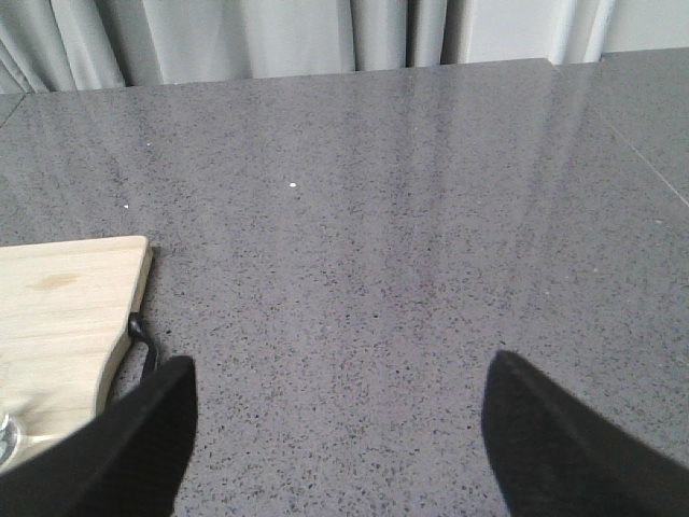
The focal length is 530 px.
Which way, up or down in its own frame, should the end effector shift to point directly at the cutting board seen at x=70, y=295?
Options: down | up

down

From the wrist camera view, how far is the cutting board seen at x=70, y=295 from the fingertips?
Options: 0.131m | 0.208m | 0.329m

0.329m

